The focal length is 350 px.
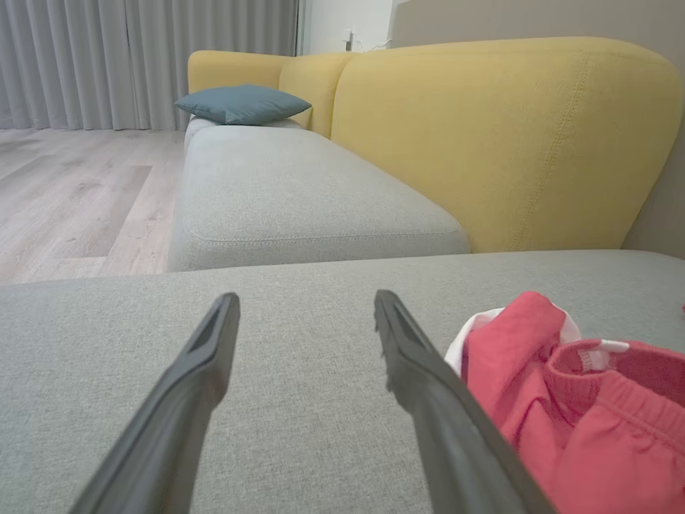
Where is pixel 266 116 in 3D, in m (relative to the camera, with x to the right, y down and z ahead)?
(-0.341, -0.630, 1.559)

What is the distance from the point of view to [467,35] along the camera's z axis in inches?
48.19

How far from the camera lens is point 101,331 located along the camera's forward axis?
0.267m

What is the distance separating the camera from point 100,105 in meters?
2.921

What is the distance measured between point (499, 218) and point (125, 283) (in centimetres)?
64.9

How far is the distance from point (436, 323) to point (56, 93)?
12.616ft

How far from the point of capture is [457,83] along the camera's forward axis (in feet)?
2.662

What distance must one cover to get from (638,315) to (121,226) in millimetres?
1473

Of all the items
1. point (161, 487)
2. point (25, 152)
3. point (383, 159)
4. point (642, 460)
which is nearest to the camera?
point (161, 487)

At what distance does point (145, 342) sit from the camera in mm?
259

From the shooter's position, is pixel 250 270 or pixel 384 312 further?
pixel 250 270

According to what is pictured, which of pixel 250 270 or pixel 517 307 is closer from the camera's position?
pixel 517 307

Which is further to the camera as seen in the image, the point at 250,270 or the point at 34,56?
the point at 34,56

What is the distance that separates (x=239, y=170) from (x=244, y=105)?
0.870 meters

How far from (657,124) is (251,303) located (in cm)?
75.3

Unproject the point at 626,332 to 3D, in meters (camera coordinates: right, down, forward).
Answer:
(0.268, 0.071, 0.345)

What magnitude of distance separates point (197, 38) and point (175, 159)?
148.6cm

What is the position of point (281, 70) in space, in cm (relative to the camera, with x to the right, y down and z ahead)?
(-44.4, -135.7, 254.0)

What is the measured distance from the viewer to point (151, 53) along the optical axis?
2.924m

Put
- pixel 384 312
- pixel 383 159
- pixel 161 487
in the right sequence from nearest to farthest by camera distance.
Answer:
pixel 161 487
pixel 384 312
pixel 383 159

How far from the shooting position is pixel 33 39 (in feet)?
8.380

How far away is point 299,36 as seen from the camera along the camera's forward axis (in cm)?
308.0

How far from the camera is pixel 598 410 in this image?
170mm
